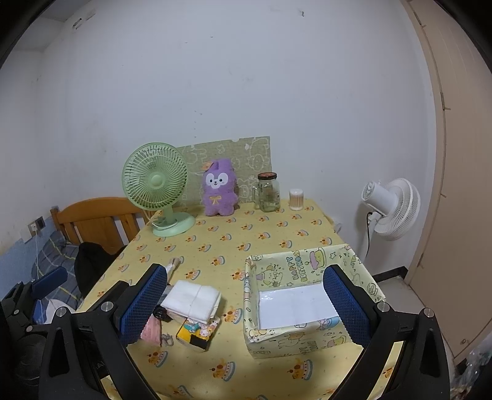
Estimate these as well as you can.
At what distance from the camera does the white floor fan appear (inches)? Just the number. 24.6
At what distance from the camera does the cartoon tissue pack appear (inches)? Just the number. 10.1
At what distance from the camera does the folded white cloth appear (inches)? Just the number. 11.4
At what distance from the camera does the purple plush toy appear (inches)? Just the number. 27.9
At what distance from the camera does the open cartoon-print paper box appear (inches)? Just the number. 12.2
At what distance from the camera does the pink face mask appear (inches)? Just the number. 10.3
Is the purple plush toy small enough across to fit a 10 inches opening? Yes or no? yes
